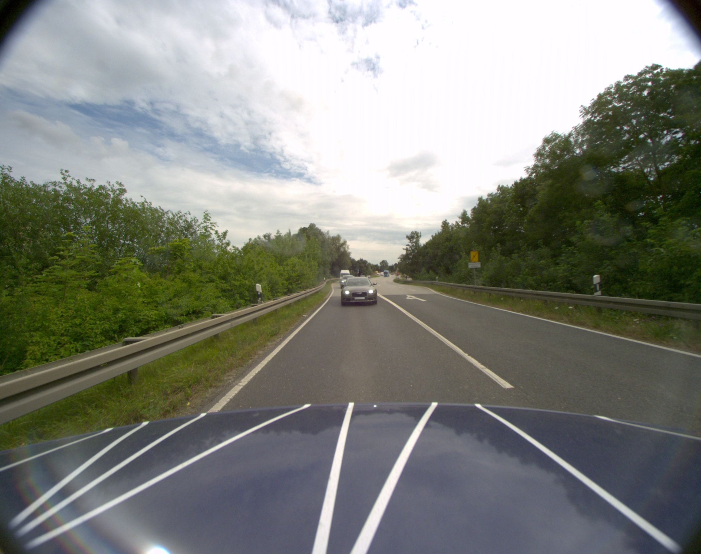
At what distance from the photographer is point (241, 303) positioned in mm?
9630

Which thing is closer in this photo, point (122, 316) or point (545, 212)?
point (122, 316)

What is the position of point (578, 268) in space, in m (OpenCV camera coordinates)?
(9.84, -0.51, 10.70)

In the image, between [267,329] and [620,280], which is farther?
[620,280]

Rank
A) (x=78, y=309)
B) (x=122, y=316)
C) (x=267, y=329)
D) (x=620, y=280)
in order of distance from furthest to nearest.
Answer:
1. (x=620, y=280)
2. (x=267, y=329)
3. (x=122, y=316)
4. (x=78, y=309)

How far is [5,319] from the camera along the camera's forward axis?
317 cm

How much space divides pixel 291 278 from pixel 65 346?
13661mm

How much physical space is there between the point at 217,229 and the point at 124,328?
608 centimetres

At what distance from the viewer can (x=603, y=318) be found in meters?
6.94

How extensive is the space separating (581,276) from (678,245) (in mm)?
3343

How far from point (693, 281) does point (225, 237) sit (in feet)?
45.9

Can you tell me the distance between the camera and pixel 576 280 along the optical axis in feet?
33.3

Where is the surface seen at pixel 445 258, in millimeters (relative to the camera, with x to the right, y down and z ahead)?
(16441, -3786, 43268)

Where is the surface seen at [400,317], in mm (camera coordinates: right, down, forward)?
(1832, 1415, 9229)

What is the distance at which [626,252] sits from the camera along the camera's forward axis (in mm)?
8745

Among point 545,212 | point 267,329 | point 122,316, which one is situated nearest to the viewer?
point 122,316

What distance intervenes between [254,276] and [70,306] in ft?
17.7

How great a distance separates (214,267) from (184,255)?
3.48ft

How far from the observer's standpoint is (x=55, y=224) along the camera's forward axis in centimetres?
823

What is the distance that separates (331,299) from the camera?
17402 mm

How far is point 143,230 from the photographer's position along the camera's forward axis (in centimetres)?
977

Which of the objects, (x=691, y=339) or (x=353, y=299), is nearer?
(x=691, y=339)

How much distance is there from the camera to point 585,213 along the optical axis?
45.0 feet
